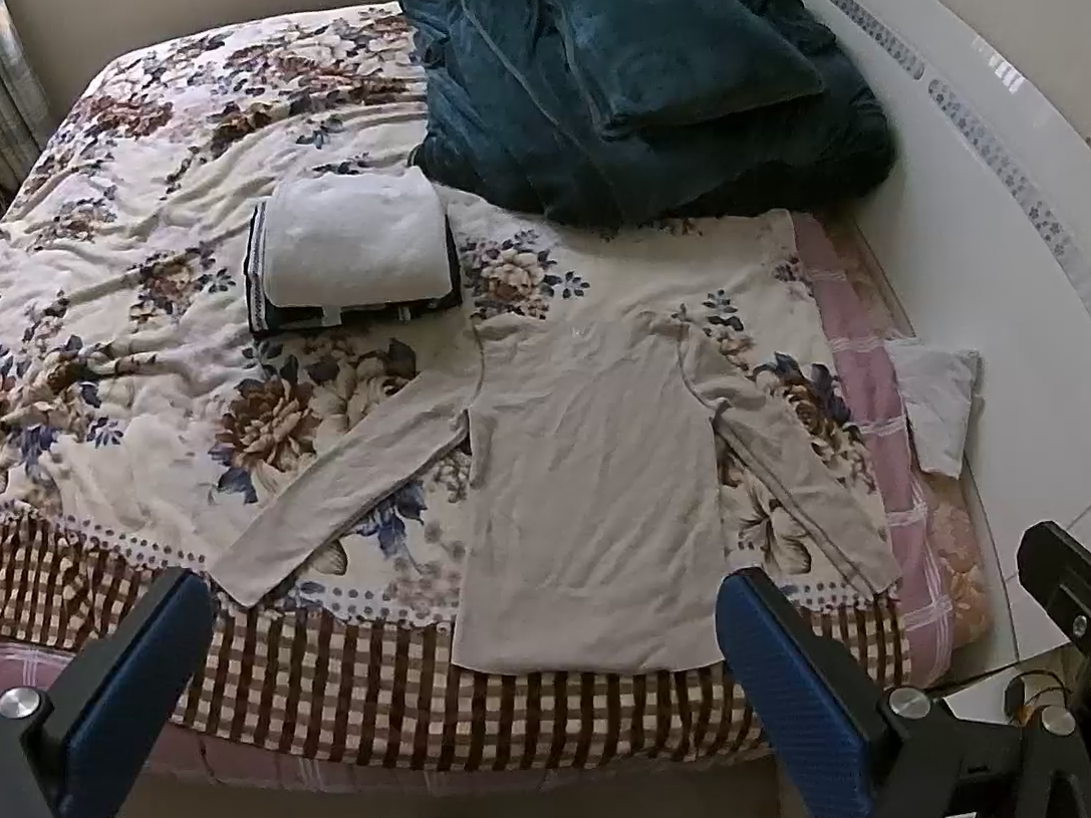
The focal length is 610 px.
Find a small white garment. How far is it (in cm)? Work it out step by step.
Location: (346, 241)
Endpoints: (264, 244), (446, 234)
Apparent span = sqrt((446 - 264)^2 + (244 - 234)^2) = 182 px
Real span ≈ 26.6 cm
Depth = focal length * real span / apparent span = 610 * 26.6 / 182 = 89.2 cm
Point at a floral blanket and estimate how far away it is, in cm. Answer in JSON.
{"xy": [101, 427], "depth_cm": 87.0}
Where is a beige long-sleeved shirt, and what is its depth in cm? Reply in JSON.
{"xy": [597, 562], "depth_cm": 74.6}
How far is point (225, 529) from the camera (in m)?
0.770
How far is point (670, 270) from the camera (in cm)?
101.3
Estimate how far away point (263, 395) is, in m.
0.893
